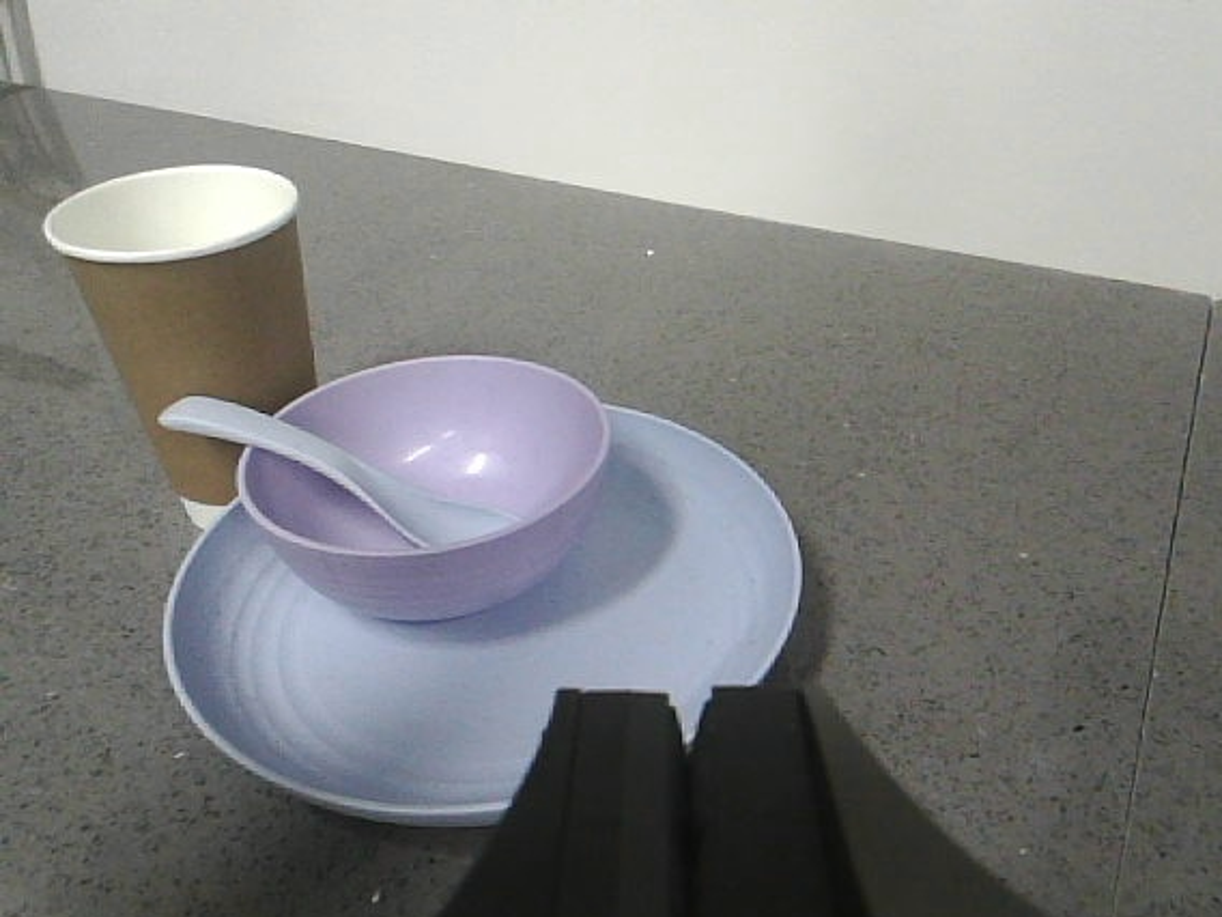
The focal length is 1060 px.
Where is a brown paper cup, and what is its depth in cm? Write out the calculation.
Pixel: (201, 323)
Endpoints: (117, 371), (301, 277)
Span in pixels = sqrt((301 - 117)^2 + (371 - 277)^2) = 207 px
Physical span: about 7.5 cm
Depth = focal length * physical span / span in pixels = 1060 * 7.5 / 207 = 38.4 cm
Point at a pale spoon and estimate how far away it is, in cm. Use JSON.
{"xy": [325, 461], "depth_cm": 38.8}
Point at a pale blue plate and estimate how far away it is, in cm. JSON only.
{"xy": [670, 614], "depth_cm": 39.4}
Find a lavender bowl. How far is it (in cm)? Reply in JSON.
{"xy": [429, 478], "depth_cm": 44.2}
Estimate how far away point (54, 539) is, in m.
0.44
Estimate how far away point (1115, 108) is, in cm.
60.5
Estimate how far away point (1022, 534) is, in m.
0.44
